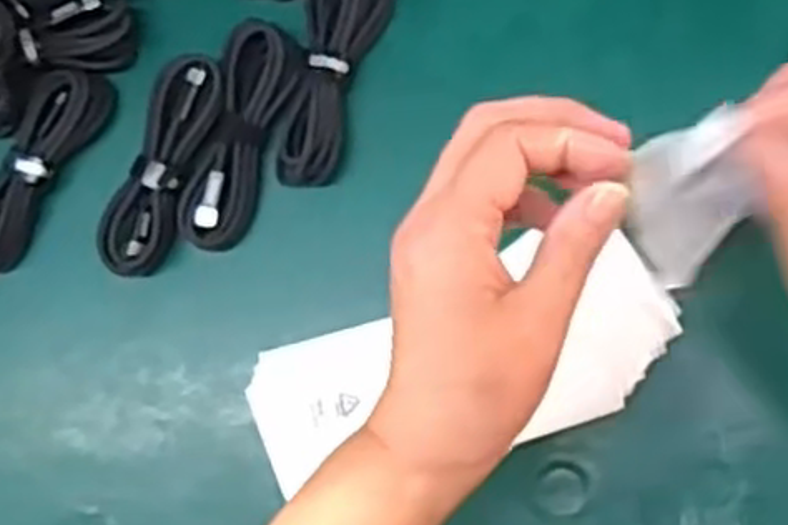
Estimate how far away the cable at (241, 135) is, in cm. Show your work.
Endpoints: (275, 24), (204, 251)
Physical span ≈ 11.5 cm
Span in pixels = √((275 - 204)² + (251 - 24)²) = 238 px
Focal length ≈ 1150 px
Distance = focal length · physical span / span in pixels = 1150 · 11.5 / 238 = 55.6 cm
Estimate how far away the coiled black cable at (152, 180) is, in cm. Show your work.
Endpoints: (208, 58), (121, 276)
Physical span ≈ 11.4 cm
Span in pixels = √((208 - 121)² + (276 - 58)²) = 235 px
Distance = focal length · physical span / span in pixels = 1150 · 11.4 / 235 = 55.8 cm
